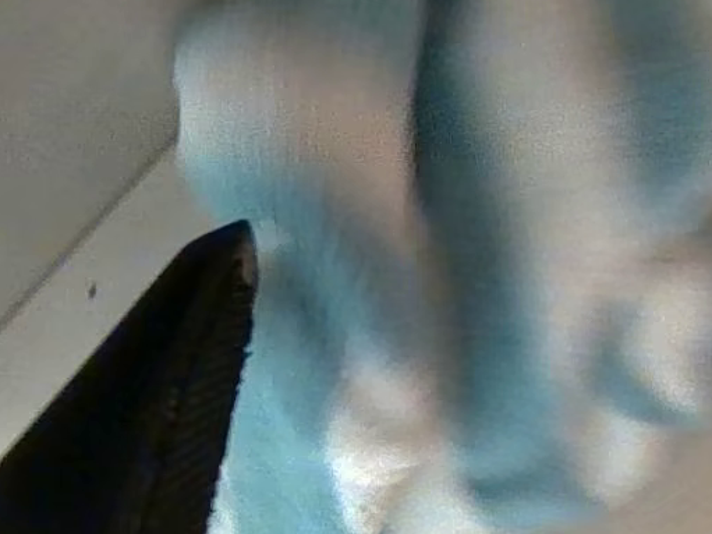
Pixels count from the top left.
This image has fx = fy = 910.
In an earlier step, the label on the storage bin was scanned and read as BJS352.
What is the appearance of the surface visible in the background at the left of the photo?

It is a pale, smooth surface crossed by a thin dark line.

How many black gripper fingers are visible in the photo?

One gripper finger

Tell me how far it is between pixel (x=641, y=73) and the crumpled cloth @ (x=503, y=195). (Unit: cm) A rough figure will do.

4 cm

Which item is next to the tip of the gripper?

A blue and white cloth is next to the tip of the gripper.

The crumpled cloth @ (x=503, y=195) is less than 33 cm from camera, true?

Yes

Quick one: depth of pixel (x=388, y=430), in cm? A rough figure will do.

20 cm

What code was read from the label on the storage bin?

The code read from the storage bin label was BJS352.

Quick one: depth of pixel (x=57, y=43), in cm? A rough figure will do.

18 cm

